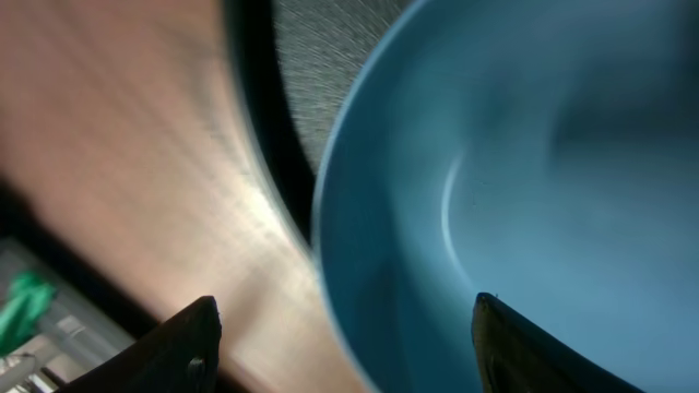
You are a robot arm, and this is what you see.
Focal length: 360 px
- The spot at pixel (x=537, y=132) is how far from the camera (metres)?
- I'd say 0.133m.
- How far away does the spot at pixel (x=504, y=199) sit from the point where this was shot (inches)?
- About 5.7in from the camera.
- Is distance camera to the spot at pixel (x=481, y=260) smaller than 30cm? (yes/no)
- Yes.
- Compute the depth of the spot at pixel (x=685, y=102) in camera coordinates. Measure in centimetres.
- 11.9cm or so.
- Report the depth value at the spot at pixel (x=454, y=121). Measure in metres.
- About 0.138m from the camera.
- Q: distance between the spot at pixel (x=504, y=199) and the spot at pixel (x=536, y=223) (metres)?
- Estimated: 0.016m.
